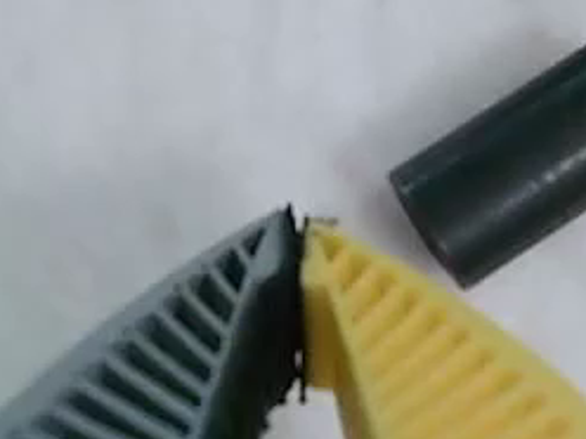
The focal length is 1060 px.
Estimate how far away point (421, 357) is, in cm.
10.7
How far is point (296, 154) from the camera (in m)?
0.153
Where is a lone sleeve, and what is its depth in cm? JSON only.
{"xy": [535, 156], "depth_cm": 14.0}
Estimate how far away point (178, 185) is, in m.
0.153
